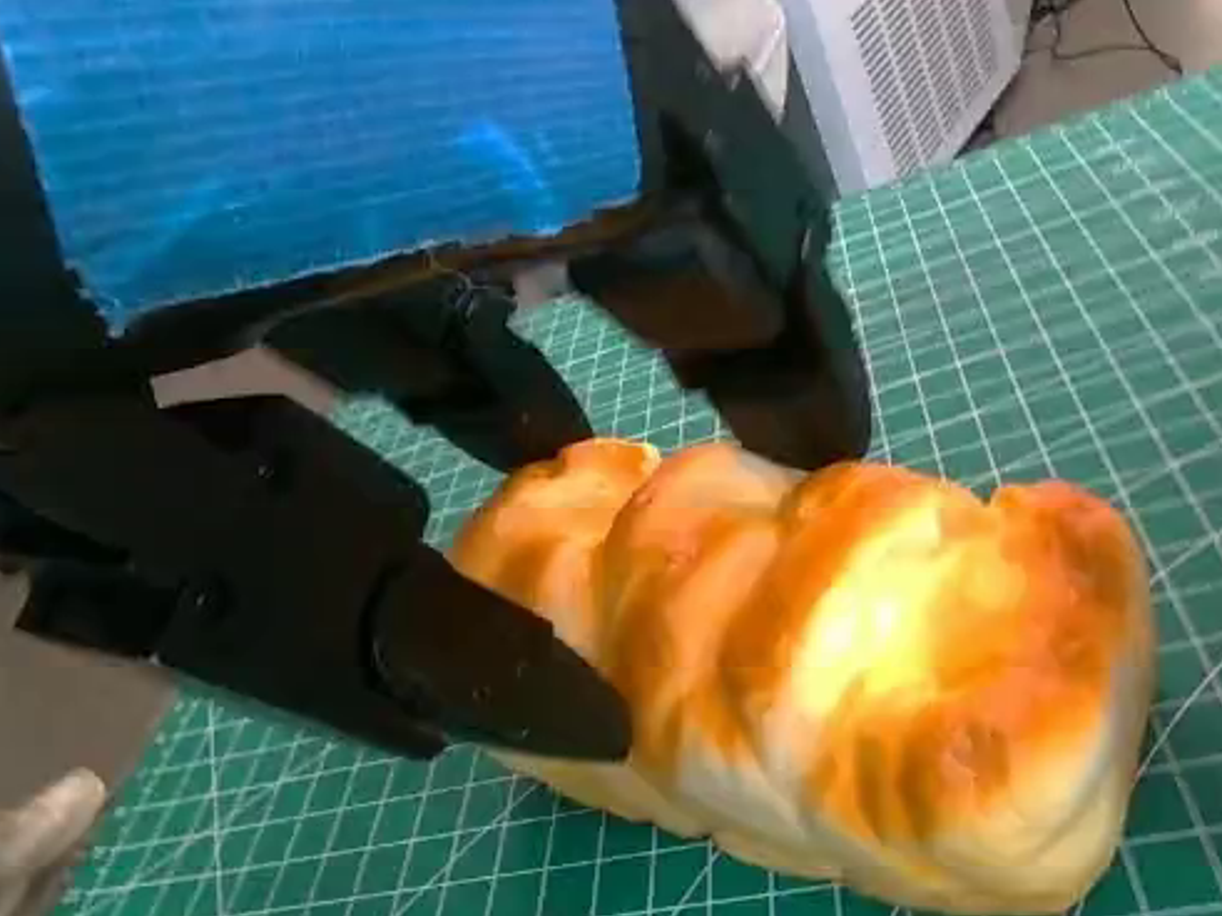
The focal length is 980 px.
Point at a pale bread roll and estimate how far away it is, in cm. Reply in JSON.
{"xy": [884, 675], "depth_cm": 12.6}
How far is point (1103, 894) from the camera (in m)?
0.126
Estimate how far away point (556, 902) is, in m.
0.160
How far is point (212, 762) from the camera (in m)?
0.226
